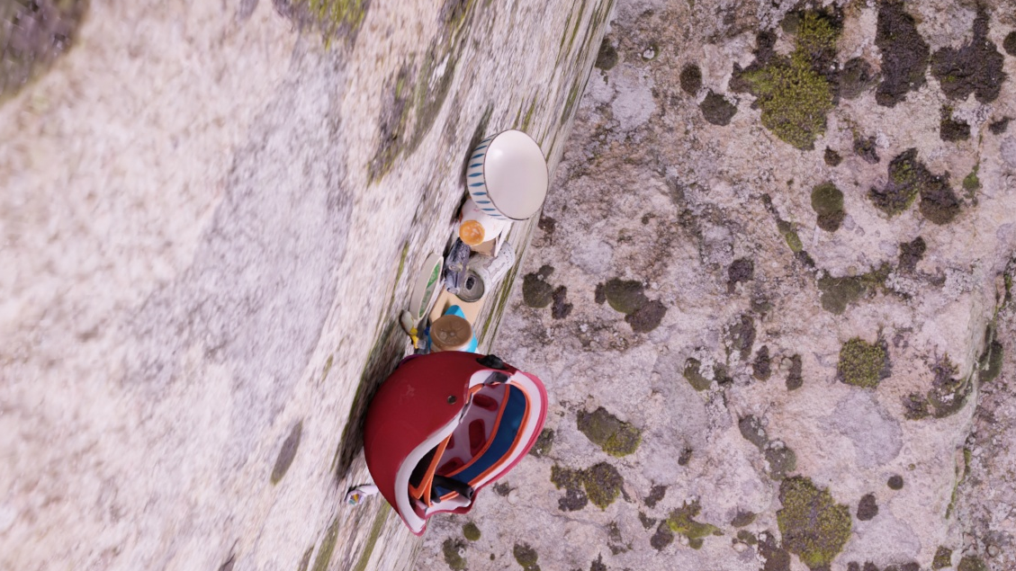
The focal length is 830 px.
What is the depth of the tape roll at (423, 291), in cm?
102.7
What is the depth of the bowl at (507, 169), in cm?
106.8
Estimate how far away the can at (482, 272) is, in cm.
127.7
